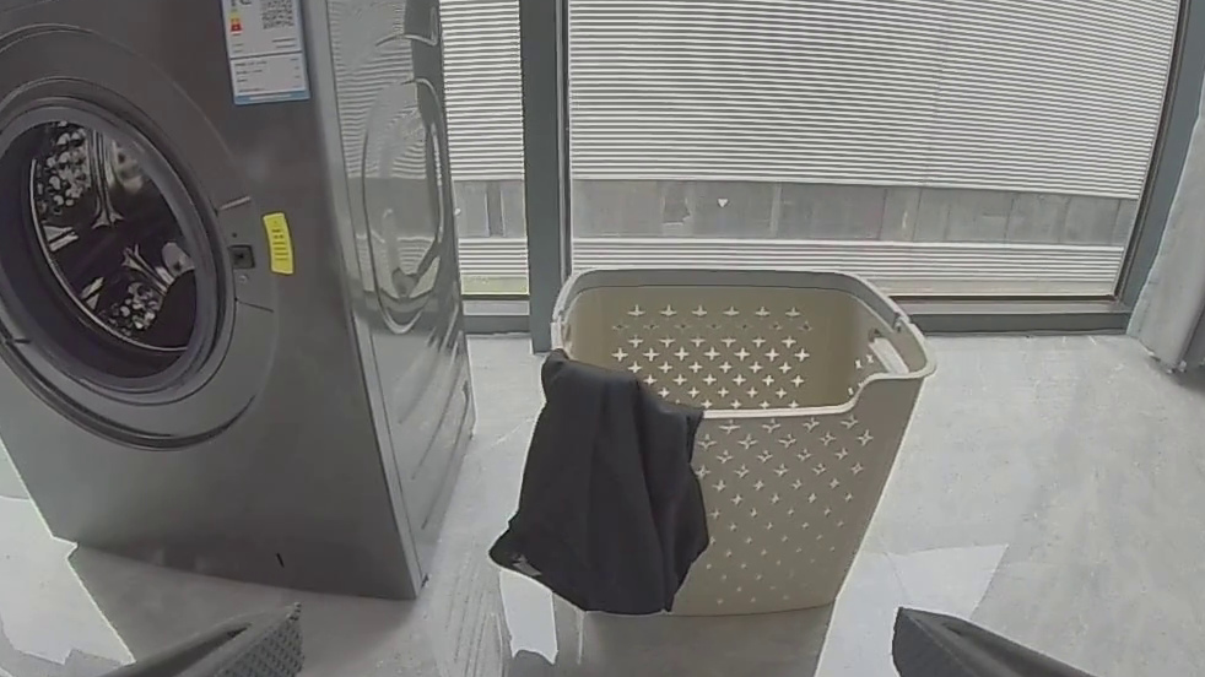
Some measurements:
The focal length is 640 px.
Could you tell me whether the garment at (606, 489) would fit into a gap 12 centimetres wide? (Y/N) N
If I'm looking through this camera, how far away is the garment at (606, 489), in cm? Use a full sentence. The distance between the lens and the garment at (606, 489) is 56 centimetres.
